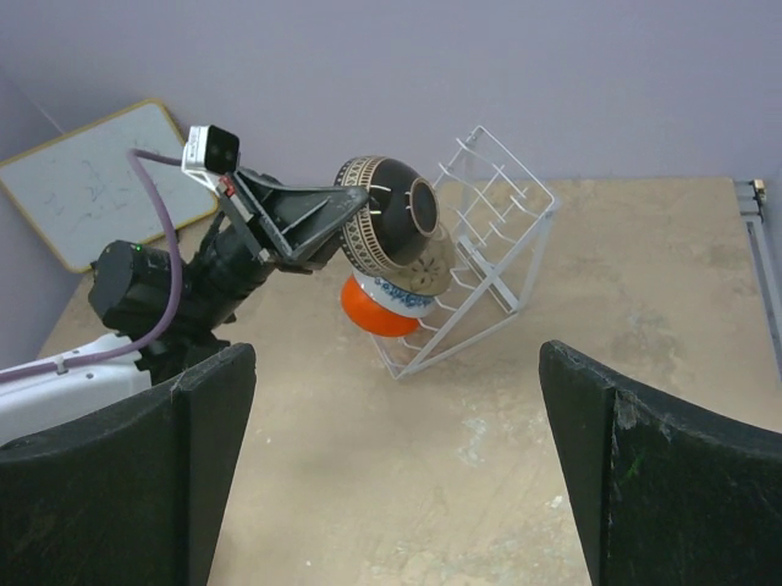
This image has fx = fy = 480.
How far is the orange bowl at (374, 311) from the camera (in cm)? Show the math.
Physical size ≈ 9.8 cm
Edges: (341, 291), (405, 335)
Apparent size = √((405 − 341)² + (335 − 291)²) = 78 px
Distance = focal length × physical size / apparent size = 480 × 9.8 / 78 = 60.3 cm
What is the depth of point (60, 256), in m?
0.86
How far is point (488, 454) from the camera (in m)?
0.58
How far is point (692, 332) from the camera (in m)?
0.60
